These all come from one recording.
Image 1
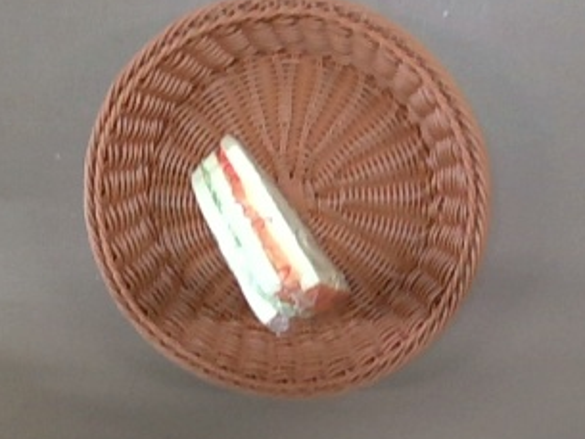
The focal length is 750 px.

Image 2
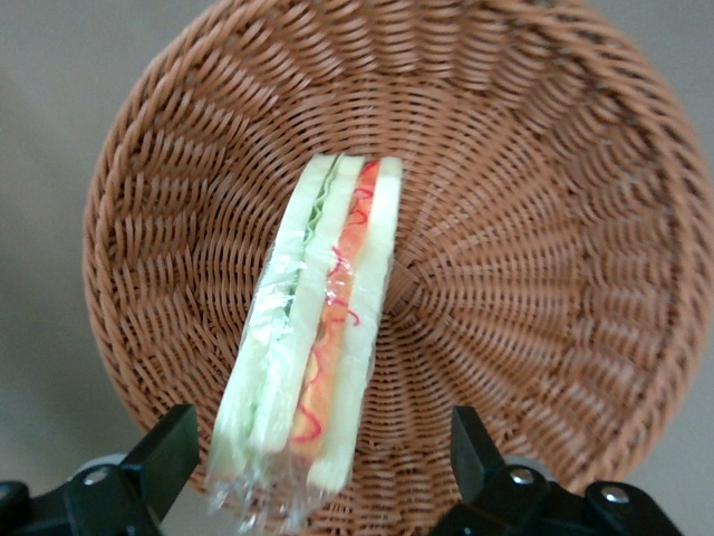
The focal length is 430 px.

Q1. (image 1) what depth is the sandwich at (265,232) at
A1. 50.9 cm.

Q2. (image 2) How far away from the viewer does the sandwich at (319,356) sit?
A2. The camera is 15.7 cm from the sandwich at (319,356).

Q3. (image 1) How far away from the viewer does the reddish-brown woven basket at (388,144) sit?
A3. Somewhere near 57.5 cm.

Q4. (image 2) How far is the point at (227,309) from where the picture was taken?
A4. Its depth is about 25.3 cm.

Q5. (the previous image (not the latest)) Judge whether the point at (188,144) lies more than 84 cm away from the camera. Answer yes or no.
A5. No.

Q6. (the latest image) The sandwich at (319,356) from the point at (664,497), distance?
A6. Around 25.6 cm.

